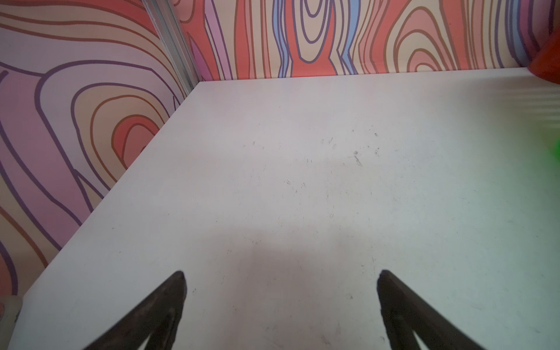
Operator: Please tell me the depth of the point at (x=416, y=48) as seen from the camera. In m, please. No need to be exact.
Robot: about 0.36 meters
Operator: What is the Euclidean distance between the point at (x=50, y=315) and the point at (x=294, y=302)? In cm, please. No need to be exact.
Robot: about 21 centimeters
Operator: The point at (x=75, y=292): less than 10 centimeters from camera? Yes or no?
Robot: no
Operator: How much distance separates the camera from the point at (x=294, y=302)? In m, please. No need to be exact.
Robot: about 0.15 meters
